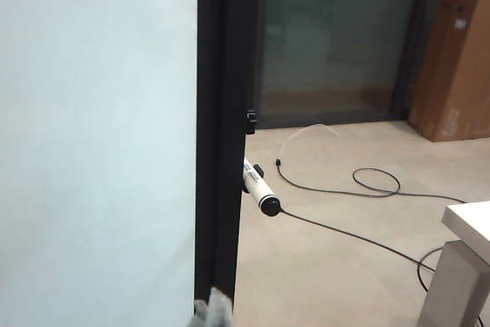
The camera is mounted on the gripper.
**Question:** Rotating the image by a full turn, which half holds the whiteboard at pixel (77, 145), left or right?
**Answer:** Left.

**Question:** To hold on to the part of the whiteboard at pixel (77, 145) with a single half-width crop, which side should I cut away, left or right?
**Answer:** Right.

